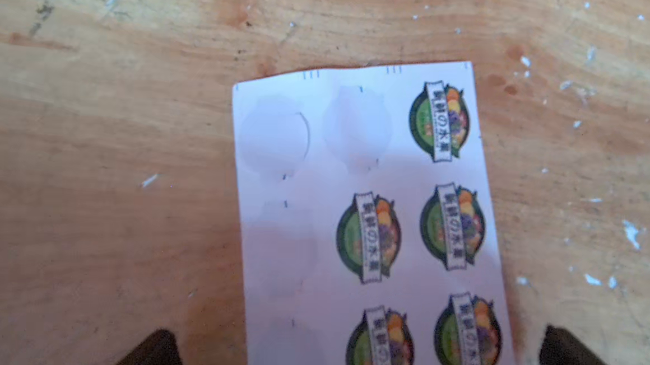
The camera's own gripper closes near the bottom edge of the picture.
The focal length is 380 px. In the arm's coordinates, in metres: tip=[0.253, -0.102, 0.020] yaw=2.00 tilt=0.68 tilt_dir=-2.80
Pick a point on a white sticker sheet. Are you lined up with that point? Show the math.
White sticker sheet: at (277, 265)
Where the gripper would land if lowered vertically: (353, 338)
Gap right in the image ≈ -0.021 m
Gap up in the image ≈ 0.019 m
Image right, in the arm's axes = (cos(yaw), sin(yaw)) = (cos(2.00), sin(2.00)) = (-0.416, 0.909)
Image up, in the arm's axes = (-sin(yaw), cos(yaw)) = (-0.909, -0.416)
Move = gap right × image right + gap up × image up = -0.021 × (-0.416, 0.909) + 0.019 × (-0.909, -0.416) = (-0.009, -0.027) m
Target = tip + move = (0.253, -0.102) + (-0.009, -0.027) = (0.244, -0.129) m
Length of the move = √((-0.009)² + (-0.027)²) = 0.028 m
Lined up (within 0.02 m)? 0.028 ≥ 0.02, so no
